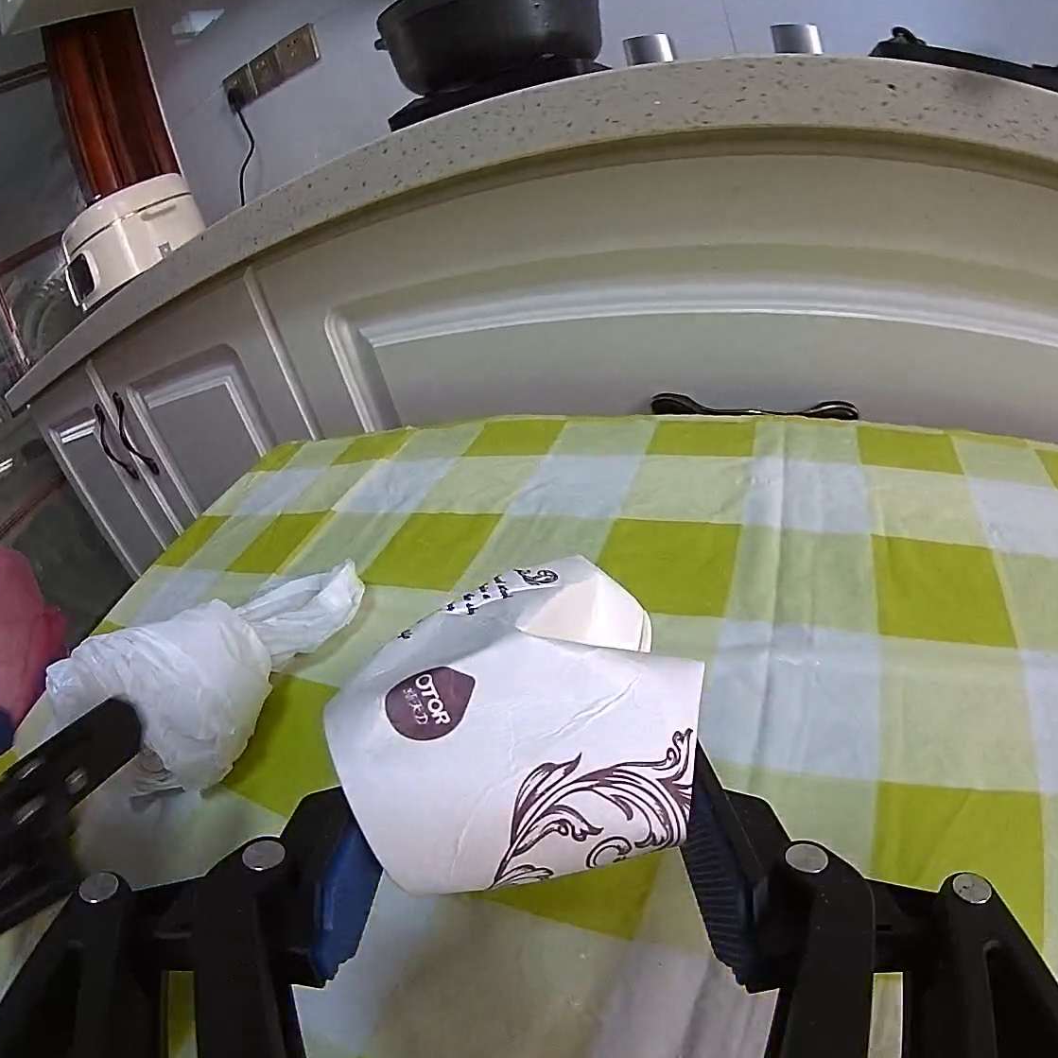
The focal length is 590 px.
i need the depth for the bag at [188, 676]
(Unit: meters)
The depth is 0.176 meters.

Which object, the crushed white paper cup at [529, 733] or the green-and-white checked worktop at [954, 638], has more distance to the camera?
The green-and-white checked worktop sits farther back.

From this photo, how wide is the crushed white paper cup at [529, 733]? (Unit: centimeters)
6.4 centimeters wide.

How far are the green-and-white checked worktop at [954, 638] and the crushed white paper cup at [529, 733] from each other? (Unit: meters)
Roughly 0.162 meters.

